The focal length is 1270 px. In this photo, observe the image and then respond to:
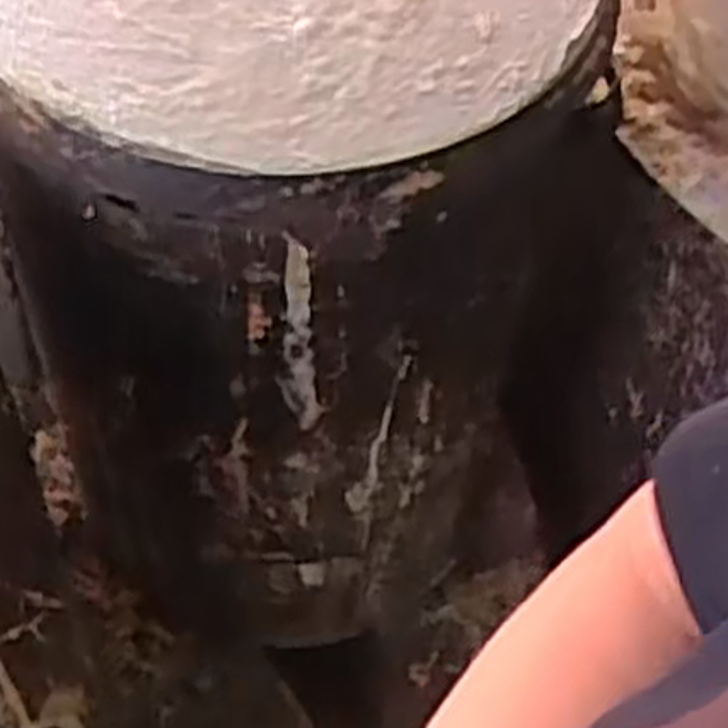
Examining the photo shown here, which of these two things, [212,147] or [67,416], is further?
[67,416]

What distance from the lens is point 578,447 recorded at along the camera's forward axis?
4.128 ft

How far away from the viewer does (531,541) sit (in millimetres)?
1298

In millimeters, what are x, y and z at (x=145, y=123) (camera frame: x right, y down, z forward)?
(-113, -124, 648)

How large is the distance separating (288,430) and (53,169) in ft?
0.82

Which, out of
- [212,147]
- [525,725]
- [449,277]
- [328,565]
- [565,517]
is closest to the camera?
[525,725]

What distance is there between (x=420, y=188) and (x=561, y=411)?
583 mm

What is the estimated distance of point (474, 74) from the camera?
2.215 feet

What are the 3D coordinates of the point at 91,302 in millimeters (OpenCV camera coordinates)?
(-164, -37, 756)

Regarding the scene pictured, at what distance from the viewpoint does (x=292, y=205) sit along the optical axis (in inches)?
25.50

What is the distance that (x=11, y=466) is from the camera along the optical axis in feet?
2.17

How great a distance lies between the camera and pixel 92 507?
3.374 ft

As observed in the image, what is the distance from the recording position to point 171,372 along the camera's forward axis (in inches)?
31.30

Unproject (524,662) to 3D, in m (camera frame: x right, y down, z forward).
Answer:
(0.052, 0.097, 0.421)

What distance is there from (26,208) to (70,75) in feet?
0.33

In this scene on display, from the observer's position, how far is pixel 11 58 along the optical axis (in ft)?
2.19

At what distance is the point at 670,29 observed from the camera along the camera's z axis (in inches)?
39.02

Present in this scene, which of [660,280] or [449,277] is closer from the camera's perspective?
[449,277]

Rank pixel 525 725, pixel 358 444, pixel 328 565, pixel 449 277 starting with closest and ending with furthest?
pixel 525 725 → pixel 449 277 → pixel 358 444 → pixel 328 565

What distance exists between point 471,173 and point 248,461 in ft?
0.91

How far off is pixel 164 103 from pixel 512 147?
191 millimetres

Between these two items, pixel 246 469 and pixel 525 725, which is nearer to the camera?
pixel 525 725

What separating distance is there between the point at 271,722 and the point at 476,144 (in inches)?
26.88
